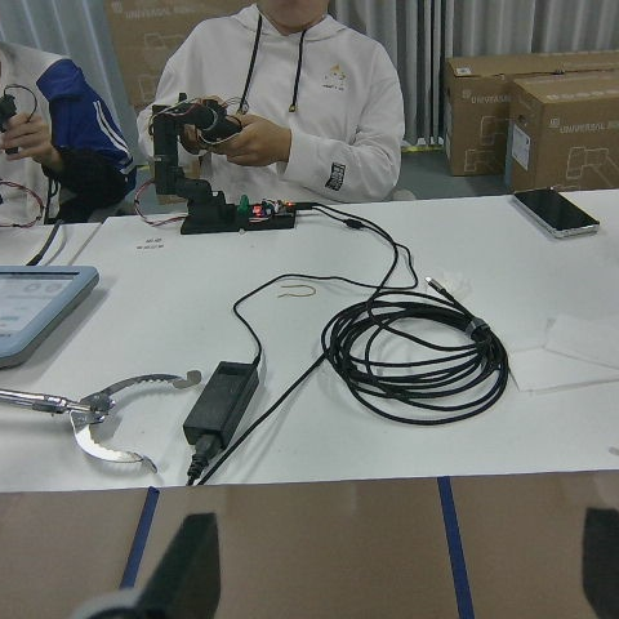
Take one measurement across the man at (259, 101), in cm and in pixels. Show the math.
True size ≈ 55.6 cm
Opposite edges: (156, 101), (401, 101)
Apparent size = 401 − 156 = 245 px
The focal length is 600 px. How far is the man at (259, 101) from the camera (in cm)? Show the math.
Depth = focal length × true size / apparent size = 600 × 55.6 / 245 = 136.2 cm
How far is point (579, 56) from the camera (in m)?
2.915
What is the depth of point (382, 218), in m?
1.050
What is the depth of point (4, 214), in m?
1.174
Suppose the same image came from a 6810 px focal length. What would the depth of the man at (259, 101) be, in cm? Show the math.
Depth = focal length × true size / apparent size = 6810 × 55.6 / 245 = 1545.5 cm
